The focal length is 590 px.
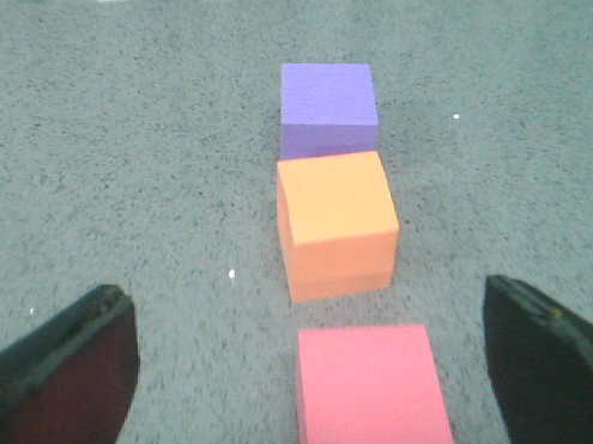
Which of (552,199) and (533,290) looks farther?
(552,199)

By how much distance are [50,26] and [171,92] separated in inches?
5.51

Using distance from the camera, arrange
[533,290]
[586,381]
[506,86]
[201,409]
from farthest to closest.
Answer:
[506,86], [201,409], [533,290], [586,381]

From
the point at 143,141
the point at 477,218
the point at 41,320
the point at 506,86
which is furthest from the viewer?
the point at 506,86

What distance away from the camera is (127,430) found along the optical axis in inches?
11.98

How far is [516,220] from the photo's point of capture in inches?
15.35

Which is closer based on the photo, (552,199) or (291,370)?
(291,370)

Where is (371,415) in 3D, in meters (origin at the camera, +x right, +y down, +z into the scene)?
(0.031, 0.080, 0.250)

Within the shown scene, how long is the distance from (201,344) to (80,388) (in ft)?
0.822

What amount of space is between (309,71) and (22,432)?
0.340 m

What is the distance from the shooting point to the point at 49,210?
1.269 ft

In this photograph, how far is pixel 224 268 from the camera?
36.3 centimetres

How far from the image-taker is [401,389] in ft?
0.842

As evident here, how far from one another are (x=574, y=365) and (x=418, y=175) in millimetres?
338

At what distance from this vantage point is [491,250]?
375mm

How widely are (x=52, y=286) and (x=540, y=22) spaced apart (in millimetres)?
465

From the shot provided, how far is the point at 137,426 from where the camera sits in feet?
1.002

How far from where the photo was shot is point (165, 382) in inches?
12.58

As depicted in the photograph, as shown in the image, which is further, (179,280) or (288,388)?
(179,280)

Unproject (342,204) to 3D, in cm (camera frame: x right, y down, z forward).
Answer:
(2.5, -1.0, 31.7)

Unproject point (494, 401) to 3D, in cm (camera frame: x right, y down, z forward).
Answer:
(10.4, 9.4, 31.6)

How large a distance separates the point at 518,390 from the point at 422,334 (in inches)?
6.94

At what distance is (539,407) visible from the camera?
9.2 centimetres
